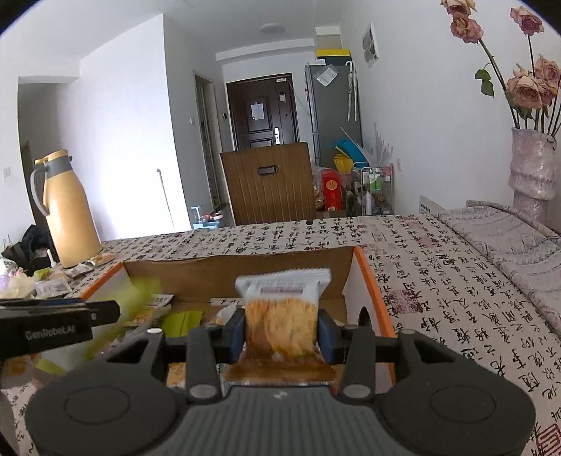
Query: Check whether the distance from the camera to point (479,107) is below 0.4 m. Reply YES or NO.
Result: NO
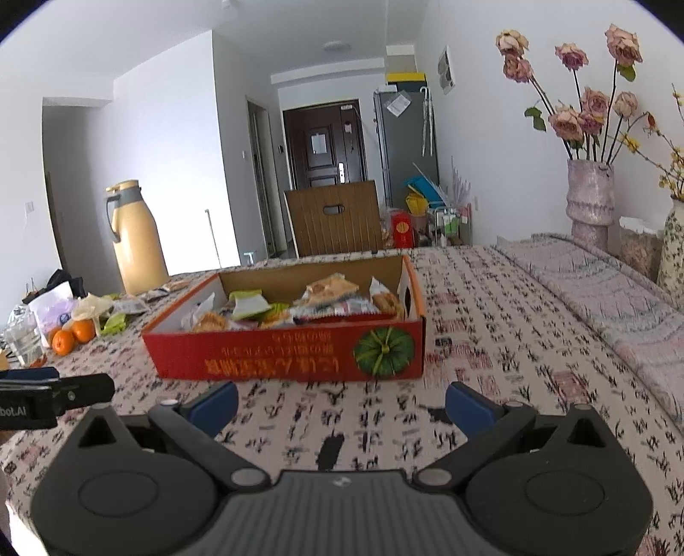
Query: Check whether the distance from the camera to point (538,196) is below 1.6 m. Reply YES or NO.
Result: YES
